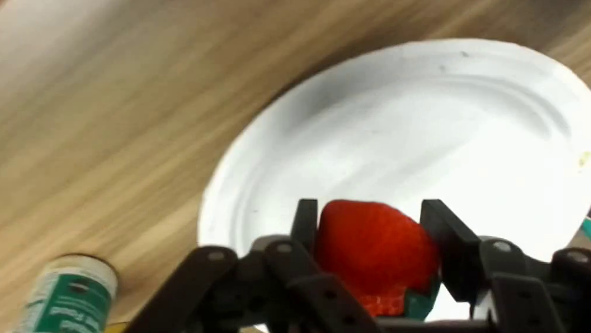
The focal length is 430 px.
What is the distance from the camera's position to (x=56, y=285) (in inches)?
8.90

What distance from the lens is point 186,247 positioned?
25.0 cm

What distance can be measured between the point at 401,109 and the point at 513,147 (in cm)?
6.8

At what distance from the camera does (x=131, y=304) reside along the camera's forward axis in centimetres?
27.0

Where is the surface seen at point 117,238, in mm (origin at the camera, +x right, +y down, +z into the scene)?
(-99, 40, 239)

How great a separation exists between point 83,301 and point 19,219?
0.054 metres

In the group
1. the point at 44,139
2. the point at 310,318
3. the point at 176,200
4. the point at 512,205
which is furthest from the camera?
the point at 512,205

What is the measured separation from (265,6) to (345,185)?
10.4cm

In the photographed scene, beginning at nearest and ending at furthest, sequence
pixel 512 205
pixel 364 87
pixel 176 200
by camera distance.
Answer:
1. pixel 364 87
2. pixel 176 200
3. pixel 512 205

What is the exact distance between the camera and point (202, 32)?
18.2cm

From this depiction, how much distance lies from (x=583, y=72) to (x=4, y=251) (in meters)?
0.316

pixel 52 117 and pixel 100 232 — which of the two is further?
pixel 100 232

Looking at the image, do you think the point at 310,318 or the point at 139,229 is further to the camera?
the point at 139,229

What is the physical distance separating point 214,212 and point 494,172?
0.516 feet

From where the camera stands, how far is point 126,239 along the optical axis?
0.240 m

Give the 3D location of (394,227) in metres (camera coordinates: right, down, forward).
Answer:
(0.034, 0.021, 0.151)

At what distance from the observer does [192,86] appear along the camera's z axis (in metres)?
0.195

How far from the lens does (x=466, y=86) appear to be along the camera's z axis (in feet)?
0.617

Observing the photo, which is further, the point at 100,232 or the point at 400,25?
the point at 100,232

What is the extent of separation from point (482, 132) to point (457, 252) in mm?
106

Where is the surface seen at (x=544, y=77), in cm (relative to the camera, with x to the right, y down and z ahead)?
(11.0, -3.9, 19.3)

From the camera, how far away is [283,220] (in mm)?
245

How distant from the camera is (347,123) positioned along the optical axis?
0.212 metres
